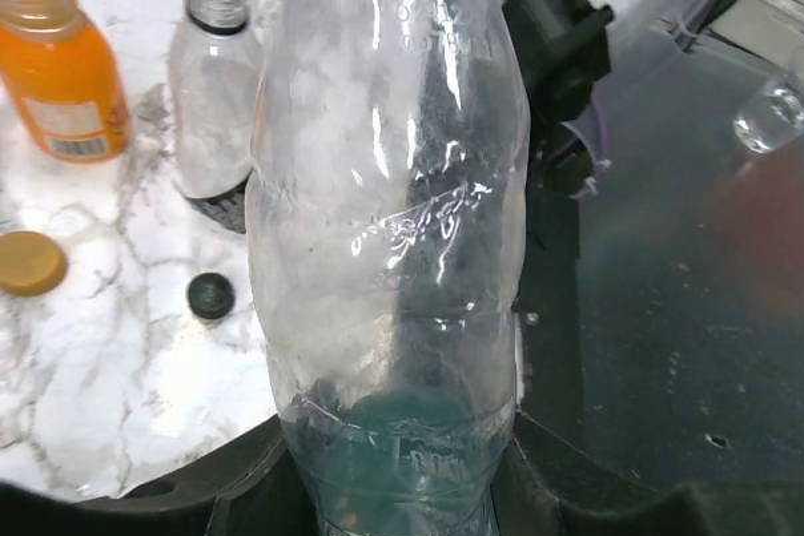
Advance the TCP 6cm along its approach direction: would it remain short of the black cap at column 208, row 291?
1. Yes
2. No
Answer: 1
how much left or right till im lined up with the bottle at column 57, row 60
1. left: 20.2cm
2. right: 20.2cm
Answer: 1
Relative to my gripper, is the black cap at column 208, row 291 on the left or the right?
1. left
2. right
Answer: 1
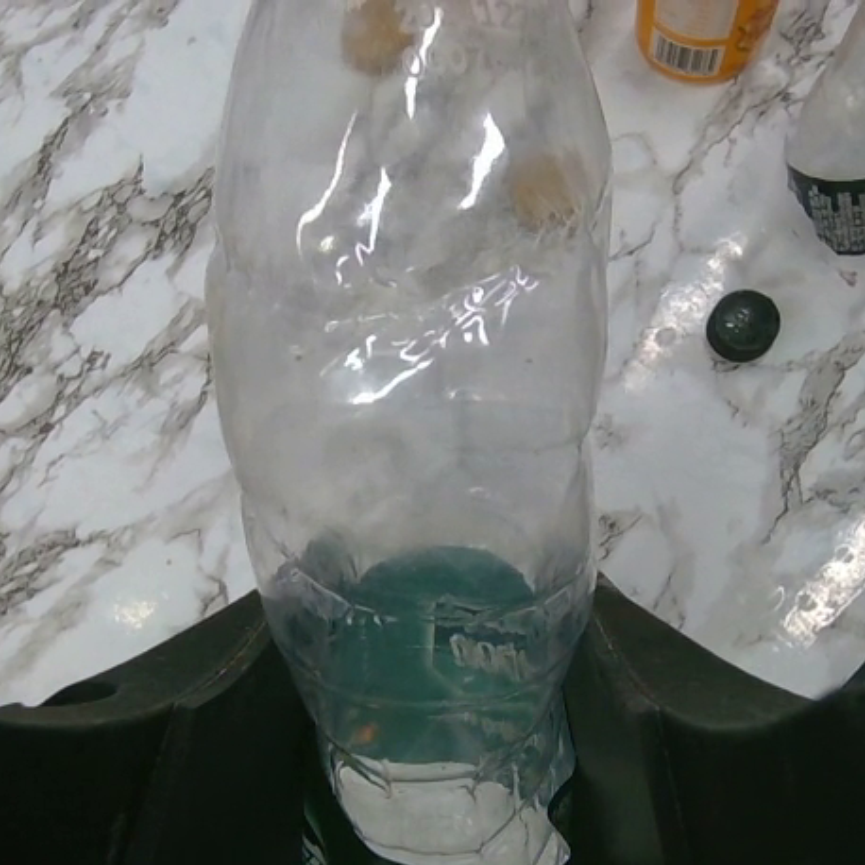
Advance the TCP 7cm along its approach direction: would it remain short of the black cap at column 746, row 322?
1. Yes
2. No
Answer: 1
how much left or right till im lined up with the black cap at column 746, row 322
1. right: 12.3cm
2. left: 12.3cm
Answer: 1
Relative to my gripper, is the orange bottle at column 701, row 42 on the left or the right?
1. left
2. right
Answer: 2
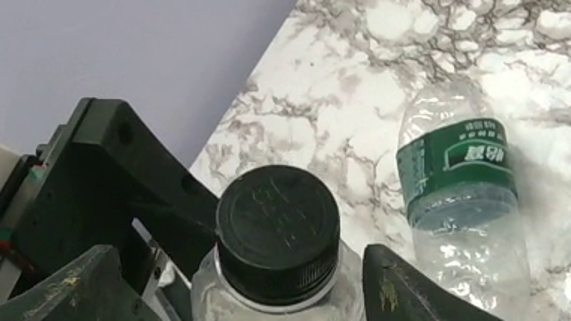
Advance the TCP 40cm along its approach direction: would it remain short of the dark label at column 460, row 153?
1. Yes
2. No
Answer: 2
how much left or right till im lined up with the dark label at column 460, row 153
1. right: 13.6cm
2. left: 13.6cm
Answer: 1
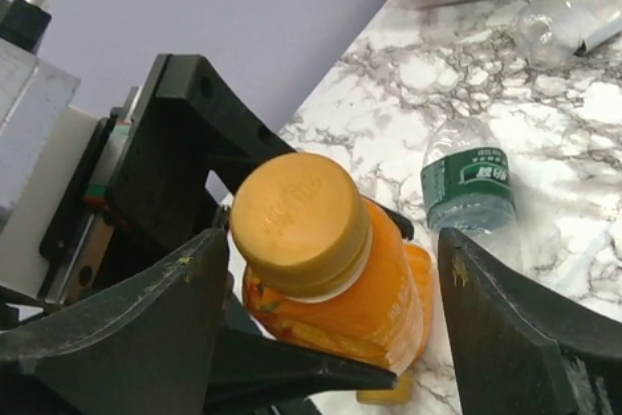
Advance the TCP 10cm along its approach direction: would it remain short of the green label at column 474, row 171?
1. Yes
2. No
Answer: 1
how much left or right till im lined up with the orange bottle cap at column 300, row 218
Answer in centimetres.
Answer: Left: 0.9cm.
